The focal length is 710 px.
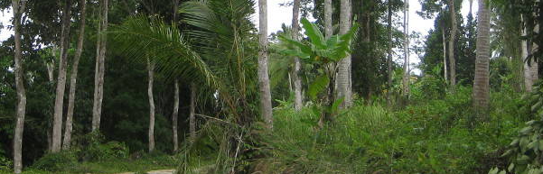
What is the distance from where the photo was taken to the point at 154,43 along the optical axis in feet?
41.7

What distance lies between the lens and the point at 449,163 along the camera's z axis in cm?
676

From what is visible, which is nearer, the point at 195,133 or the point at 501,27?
the point at 195,133

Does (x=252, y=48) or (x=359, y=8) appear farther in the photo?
(x=359, y=8)

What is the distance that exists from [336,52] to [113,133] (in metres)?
26.1

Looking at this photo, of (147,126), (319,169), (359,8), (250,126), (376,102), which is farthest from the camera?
(147,126)

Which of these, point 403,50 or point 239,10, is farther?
point 403,50

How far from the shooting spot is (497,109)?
11.3 m

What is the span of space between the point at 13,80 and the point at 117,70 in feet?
20.9

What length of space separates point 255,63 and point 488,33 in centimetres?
420

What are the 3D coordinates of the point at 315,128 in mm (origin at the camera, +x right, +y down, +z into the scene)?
(704, 671, 11653)

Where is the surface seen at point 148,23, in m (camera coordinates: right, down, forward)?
(-2.24, -1.15, 12.75)

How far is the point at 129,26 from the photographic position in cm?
1255

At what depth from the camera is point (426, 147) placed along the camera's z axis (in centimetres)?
779

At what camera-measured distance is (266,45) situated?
523 inches

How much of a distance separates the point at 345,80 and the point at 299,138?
19.4ft

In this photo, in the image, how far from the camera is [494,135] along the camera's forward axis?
7.19 meters

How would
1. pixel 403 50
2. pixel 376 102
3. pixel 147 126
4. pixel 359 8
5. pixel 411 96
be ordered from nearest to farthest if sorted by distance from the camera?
pixel 376 102 → pixel 411 96 → pixel 359 8 → pixel 147 126 → pixel 403 50

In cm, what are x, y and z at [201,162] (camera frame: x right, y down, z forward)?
(-139, 151, 1410)

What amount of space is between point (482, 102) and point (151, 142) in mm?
19555

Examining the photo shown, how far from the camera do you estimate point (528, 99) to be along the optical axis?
6671 millimetres

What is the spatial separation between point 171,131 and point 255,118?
23.9 m

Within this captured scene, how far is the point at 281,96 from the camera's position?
47.1 meters
